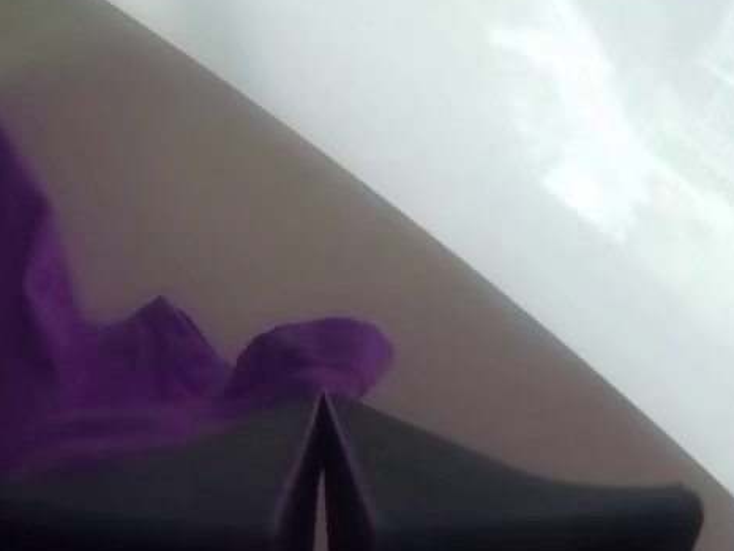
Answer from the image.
The estimated depth of pixel 455,38 from the camera is 44 centimeters.
Pixel 572,381 lies at a distance from pixel 234,229 of about 20 centimeters.
By my estimate, pixel 572,381 is 26 centimeters from the camera.
The real-world distance between pixel 455,38 and pixel 217,324 is approximately 32 centimeters.
